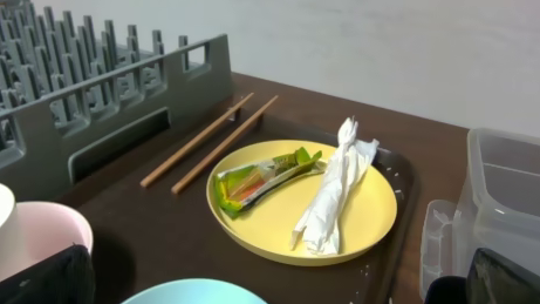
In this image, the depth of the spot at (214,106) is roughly 57.5 cm.
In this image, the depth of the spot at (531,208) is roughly 34.7 cm.
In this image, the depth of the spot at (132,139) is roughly 45.4 cm.
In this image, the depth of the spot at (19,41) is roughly 62.1 cm.
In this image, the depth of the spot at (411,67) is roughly 56.2 cm.
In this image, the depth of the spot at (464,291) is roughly 26.3 cm.
